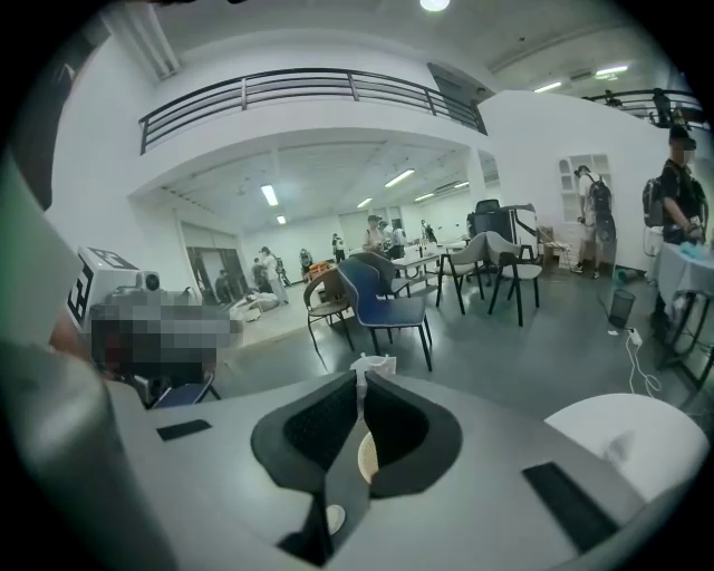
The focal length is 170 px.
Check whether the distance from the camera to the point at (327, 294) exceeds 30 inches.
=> Yep.
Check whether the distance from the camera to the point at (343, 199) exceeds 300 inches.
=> Nope.
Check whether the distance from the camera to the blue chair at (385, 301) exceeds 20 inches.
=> Yep.
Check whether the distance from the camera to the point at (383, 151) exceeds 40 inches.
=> Yep.
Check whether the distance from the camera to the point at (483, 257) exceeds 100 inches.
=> Nope.
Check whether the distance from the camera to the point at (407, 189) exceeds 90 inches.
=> Yep.
